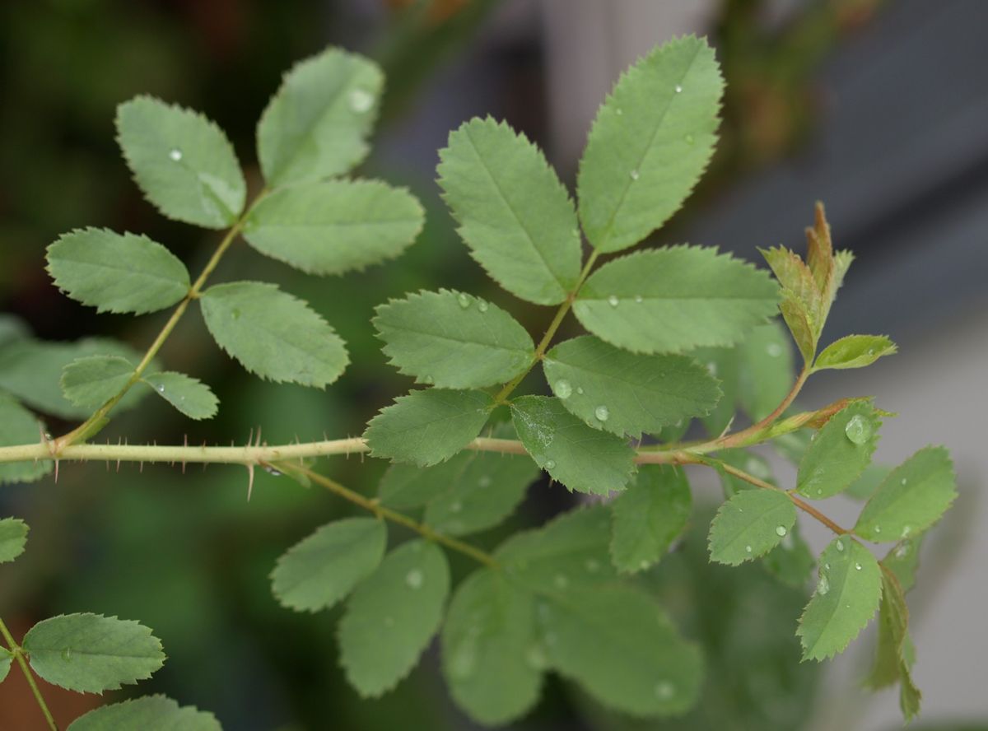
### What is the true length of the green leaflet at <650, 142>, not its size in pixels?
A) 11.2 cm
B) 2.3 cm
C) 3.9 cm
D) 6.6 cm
B) 2.3 cm

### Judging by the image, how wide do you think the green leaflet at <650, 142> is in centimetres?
1.2 cm.

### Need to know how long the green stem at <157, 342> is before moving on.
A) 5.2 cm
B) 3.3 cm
B) 3.3 cm

